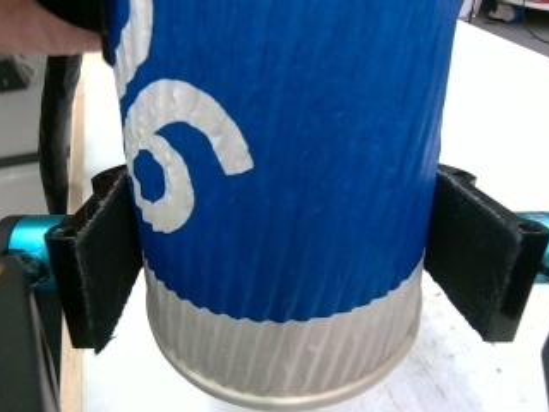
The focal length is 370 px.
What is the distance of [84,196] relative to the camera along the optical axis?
282 millimetres

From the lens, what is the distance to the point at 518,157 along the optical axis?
32.4 centimetres

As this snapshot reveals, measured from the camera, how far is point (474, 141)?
0.340 m

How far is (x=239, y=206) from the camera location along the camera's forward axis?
0.223 feet

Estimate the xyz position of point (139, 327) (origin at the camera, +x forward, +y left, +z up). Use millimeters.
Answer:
(203, 75, -67)

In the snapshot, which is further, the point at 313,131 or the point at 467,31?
the point at 467,31

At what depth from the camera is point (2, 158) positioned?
4.703ft

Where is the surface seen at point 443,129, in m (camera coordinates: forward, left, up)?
(0.354, -0.155, 0.071)

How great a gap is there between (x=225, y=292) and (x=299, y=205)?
0.95 inches

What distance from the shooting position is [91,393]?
17.6cm

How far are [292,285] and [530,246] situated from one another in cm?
4.5

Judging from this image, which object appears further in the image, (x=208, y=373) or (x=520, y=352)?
(x=520, y=352)

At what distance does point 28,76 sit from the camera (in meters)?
1.971

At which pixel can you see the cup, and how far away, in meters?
(289, 155), 0.063 meters

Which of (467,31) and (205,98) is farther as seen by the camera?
(467,31)

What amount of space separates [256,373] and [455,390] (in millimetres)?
148

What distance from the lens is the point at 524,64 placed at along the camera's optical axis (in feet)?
1.520
